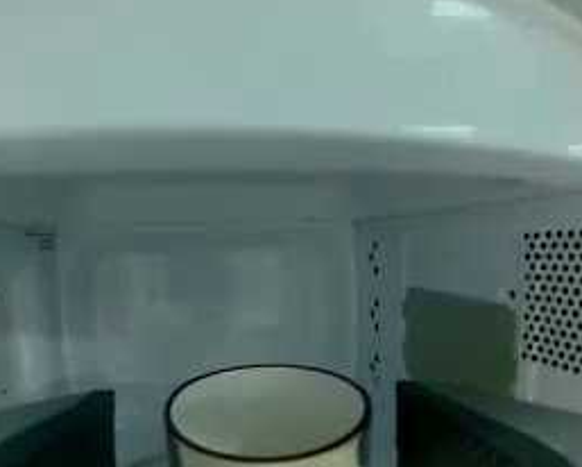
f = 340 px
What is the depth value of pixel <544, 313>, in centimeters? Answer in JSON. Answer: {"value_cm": 15.0}
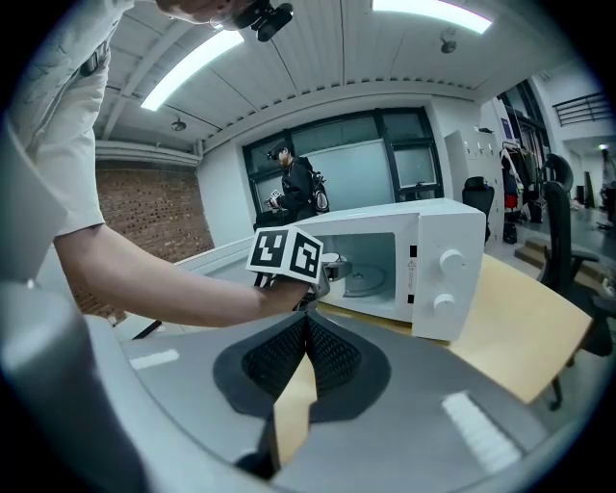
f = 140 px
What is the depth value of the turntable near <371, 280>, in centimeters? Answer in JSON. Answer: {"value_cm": 41.2}
